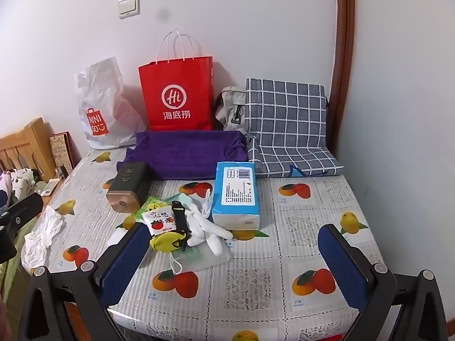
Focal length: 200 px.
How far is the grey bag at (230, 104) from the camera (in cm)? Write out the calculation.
Actual size ≈ 14.8 cm
Opposite edges: (229, 130), (231, 86)
Apparent size = sqrt((231 - 229)^2 + (130 - 86)^2) = 44 px
Depth = focal length * actual size / apparent size = 200 * 14.8 / 44 = 67.3 cm
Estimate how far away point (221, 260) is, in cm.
32.8
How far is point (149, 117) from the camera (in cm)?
64.1
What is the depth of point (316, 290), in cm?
27.3
